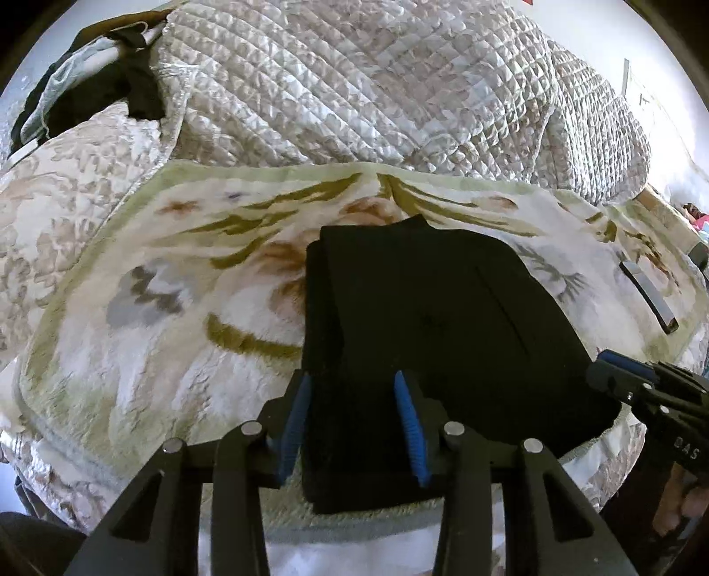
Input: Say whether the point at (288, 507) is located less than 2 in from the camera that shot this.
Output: no
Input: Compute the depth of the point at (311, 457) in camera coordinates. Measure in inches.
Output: 4.2 in
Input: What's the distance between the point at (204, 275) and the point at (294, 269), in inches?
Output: 3.2 in
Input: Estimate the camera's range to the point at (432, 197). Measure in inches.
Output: 14.6 in
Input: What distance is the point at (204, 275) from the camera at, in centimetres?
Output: 21.4 cm
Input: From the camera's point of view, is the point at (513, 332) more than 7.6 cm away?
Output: yes
